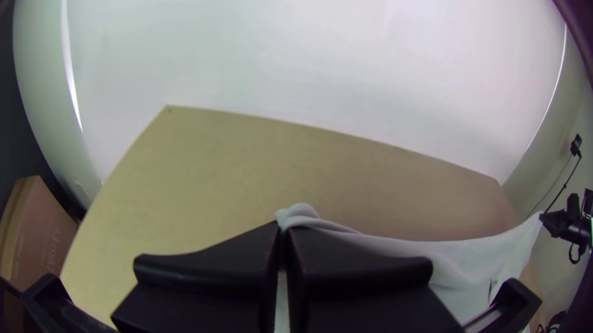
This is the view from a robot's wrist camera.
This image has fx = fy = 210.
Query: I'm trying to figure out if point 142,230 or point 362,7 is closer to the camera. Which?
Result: point 142,230
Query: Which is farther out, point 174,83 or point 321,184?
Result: That would be point 174,83.
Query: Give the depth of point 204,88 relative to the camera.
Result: It's about 432 millimetres away.
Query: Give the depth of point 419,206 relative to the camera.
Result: I'd estimate 358 millimetres.
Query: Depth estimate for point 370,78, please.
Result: It's about 412 millimetres away.
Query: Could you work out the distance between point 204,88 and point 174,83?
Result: Around 78 millimetres.
